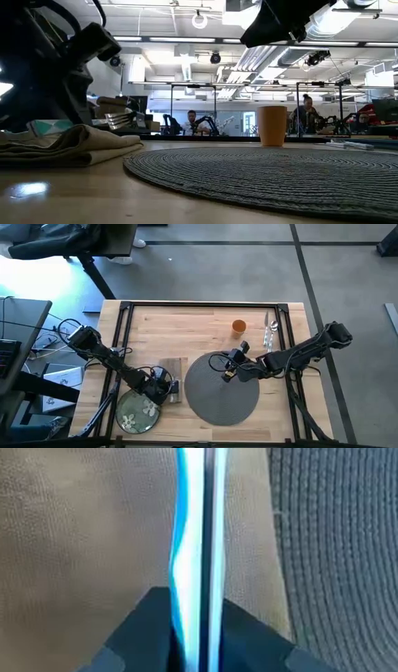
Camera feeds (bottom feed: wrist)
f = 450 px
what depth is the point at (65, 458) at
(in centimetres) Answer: Depth: 9.5 centimetres.
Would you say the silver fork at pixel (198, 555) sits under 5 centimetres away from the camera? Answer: No.
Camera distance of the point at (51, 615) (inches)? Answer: Close to 4.0 inches.
